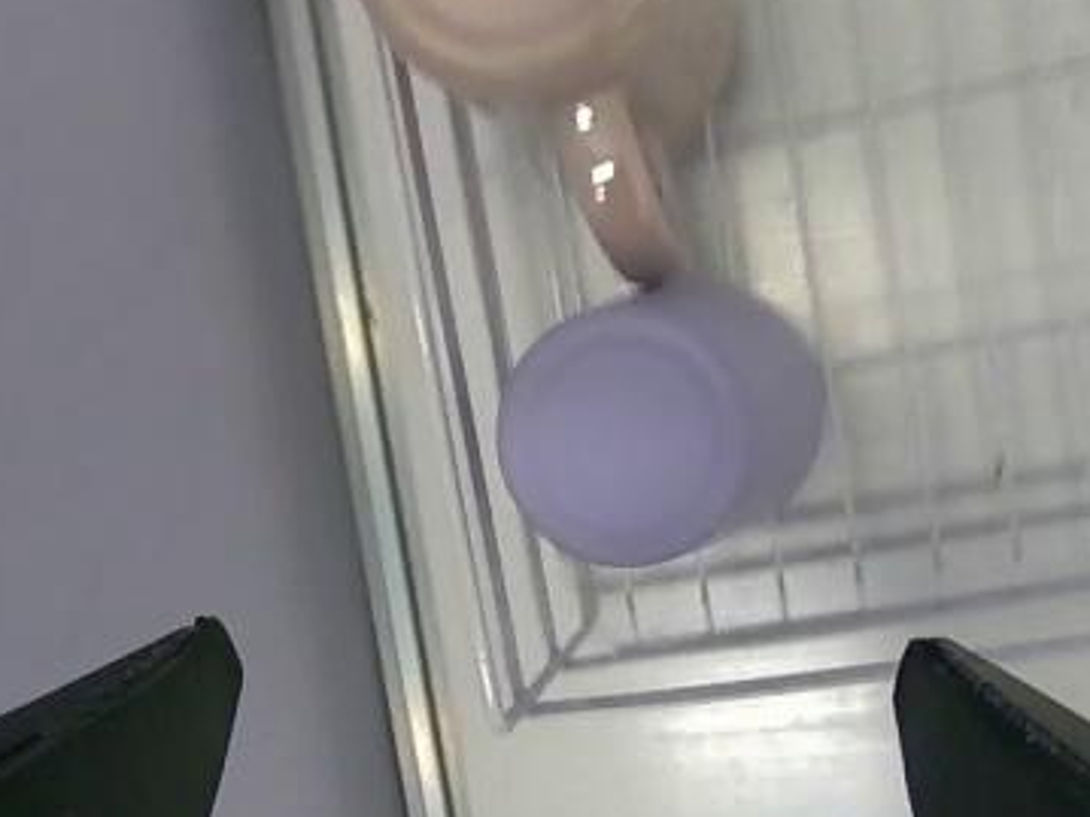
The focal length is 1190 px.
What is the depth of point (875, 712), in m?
0.451
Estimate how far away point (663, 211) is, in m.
0.311
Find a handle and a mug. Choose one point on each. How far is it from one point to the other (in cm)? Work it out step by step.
Handle: pixel (608, 156), depth ≈ 30.0 cm
Mug: pixel (663, 414), depth ≈ 27.1 cm
Gap in the image plane ≈ 6.9 cm
Depth gap = 30.0 − 27.1 = 2.9 cm
Distance = √(gap in the image plane² + depth gap²) = √(6.9² + 2.9²) = 7.5 cm
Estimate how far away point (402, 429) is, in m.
0.475
